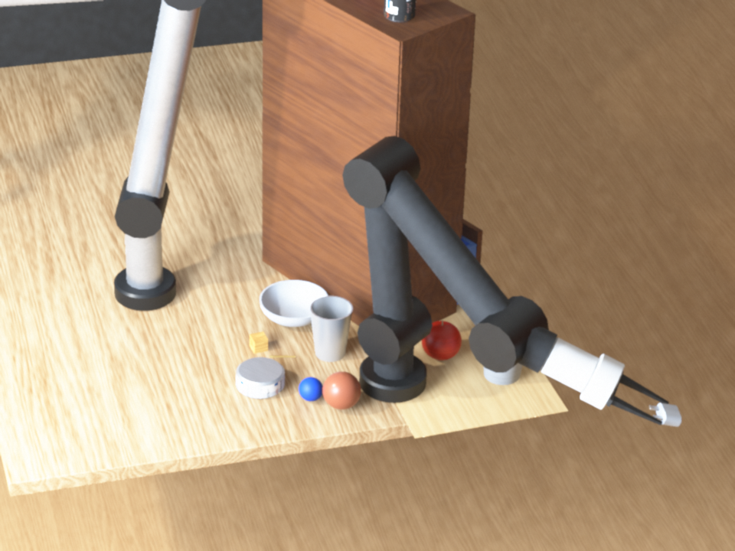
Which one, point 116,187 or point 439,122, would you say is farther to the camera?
point 116,187

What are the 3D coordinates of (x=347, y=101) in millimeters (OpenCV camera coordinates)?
(-35, -302, 3812)

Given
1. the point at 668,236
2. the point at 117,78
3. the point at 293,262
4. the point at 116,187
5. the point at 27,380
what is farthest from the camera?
the point at 668,236

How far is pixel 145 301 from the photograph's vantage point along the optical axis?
4.04m

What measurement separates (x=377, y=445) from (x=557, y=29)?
2.11 m

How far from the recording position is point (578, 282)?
215.01 inches

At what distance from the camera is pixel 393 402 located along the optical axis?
383.4cm

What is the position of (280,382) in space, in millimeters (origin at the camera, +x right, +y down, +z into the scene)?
(-152, 187, 3840)

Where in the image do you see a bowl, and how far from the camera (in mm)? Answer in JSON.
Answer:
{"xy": [290, 301], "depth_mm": 4080}

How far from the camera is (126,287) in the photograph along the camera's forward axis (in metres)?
4.05

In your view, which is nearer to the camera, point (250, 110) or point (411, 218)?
point (411, 218)

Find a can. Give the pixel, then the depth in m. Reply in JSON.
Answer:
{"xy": [260, 377], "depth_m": 3.833}

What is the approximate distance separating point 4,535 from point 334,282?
104.5 cm

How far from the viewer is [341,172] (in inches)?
153.62

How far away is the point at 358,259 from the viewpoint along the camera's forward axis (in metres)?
3.96

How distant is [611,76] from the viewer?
6.37m

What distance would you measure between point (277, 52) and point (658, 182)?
2.17m

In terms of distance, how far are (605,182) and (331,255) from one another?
1988mm

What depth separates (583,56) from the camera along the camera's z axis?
6.46 m
